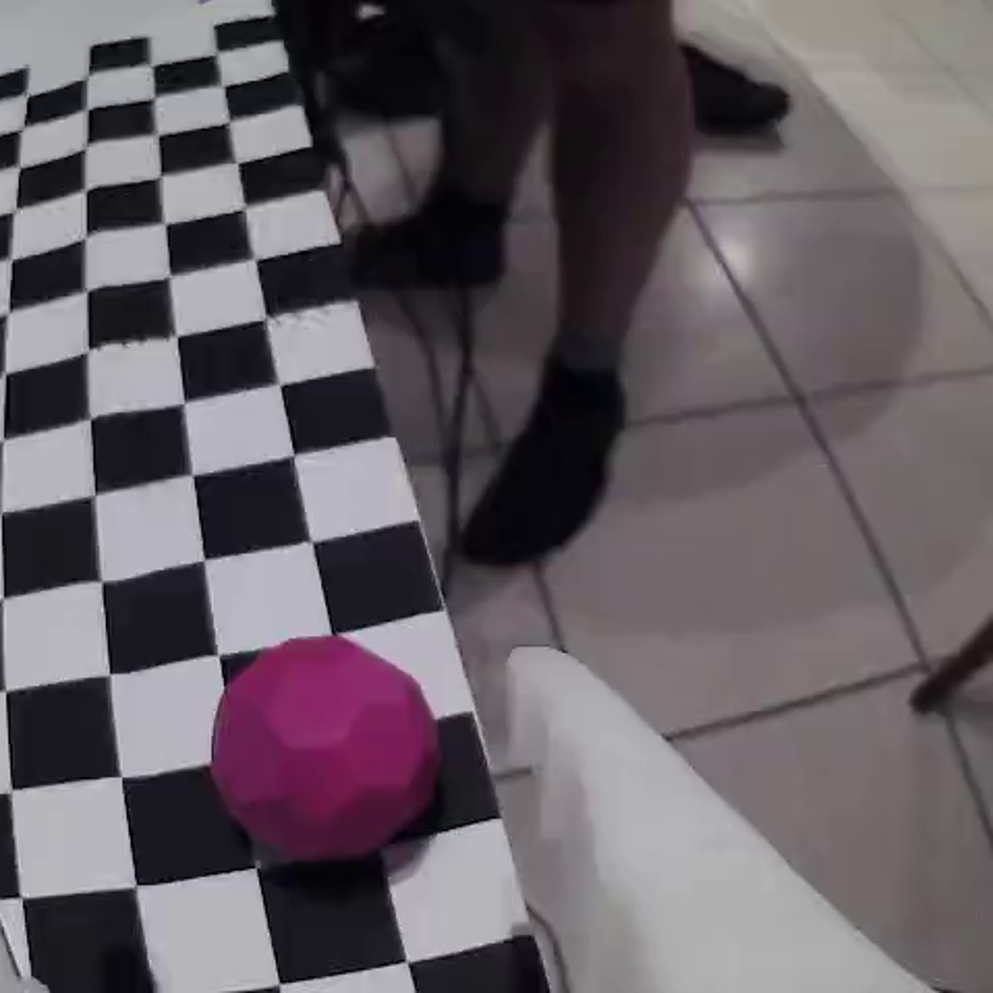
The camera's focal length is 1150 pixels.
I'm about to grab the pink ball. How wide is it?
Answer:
3.2 cm.
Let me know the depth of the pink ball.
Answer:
15.2 cm.
